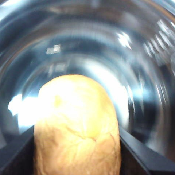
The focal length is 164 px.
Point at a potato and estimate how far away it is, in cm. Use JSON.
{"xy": [77, 127], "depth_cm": 8.3}
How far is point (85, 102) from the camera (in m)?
0.091
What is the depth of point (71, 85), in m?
0.095
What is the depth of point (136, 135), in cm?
18.4
